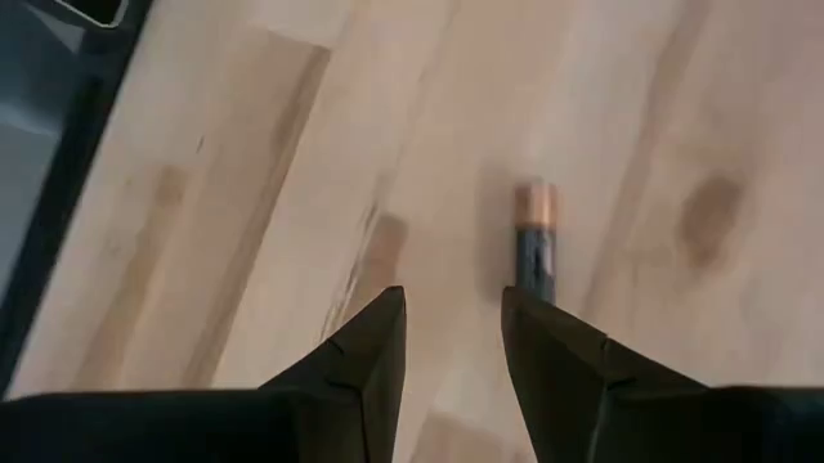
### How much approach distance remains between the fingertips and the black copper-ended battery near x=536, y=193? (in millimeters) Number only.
54

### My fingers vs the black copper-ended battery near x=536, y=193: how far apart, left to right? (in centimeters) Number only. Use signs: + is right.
3.2

